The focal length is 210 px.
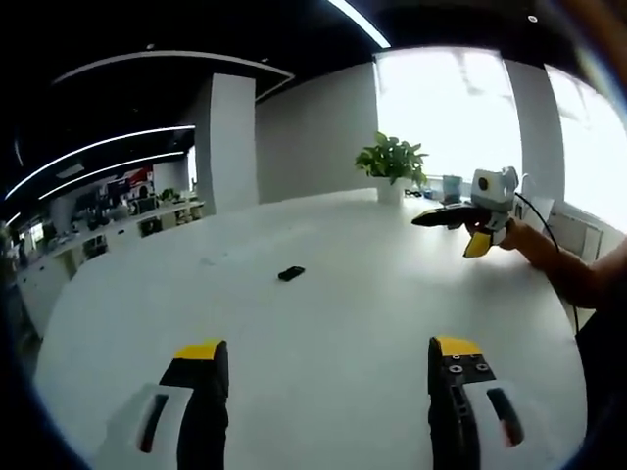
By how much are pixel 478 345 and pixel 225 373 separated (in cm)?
20.9

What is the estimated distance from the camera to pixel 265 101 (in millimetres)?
2655

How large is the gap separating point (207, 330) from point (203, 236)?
45.6 centimetres

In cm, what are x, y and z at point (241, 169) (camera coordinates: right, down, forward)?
(-95.4, -89.8, 218.5)

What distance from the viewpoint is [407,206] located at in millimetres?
881

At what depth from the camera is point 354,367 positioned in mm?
147

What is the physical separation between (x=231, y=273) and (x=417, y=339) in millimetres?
286

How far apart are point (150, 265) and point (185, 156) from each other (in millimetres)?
5562

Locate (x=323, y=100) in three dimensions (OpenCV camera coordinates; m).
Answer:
(0.006, -1.908, 2.230)

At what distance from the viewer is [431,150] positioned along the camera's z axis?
187.2cm

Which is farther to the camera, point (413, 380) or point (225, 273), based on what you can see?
point (225, 273)

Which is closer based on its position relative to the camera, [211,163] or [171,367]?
[171,367]

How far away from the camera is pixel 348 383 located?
0.436 ft

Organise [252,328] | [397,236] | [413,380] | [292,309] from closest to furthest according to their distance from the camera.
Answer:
1. [413,380]
2. [252,328]
3. [292,309]
4. [397,236]

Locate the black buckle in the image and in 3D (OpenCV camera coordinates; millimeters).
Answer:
(290, 273), at (-49, 40, 306)

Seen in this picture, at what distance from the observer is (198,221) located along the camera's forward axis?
31.25 inches

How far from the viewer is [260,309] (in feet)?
0.747

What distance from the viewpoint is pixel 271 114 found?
2667 millimetres

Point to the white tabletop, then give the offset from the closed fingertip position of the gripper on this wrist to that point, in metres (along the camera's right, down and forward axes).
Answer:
(322, 322), offset (0.002, 0.027, 0.080)
